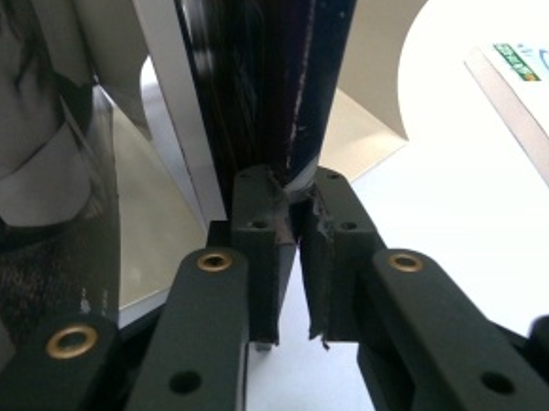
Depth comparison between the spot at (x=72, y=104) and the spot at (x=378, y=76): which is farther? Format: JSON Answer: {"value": "spot at (x=378, y=76)"}
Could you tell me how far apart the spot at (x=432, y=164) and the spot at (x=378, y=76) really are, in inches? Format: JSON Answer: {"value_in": 2.6}
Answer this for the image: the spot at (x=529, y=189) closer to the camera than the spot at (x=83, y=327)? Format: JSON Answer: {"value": false}
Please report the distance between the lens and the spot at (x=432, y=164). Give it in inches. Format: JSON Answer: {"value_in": 10.3}
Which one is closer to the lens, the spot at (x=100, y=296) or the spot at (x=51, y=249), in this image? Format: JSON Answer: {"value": "spot at (x=51, y=249)"}
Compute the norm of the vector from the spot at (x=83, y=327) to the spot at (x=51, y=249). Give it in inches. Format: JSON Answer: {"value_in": 3.9}
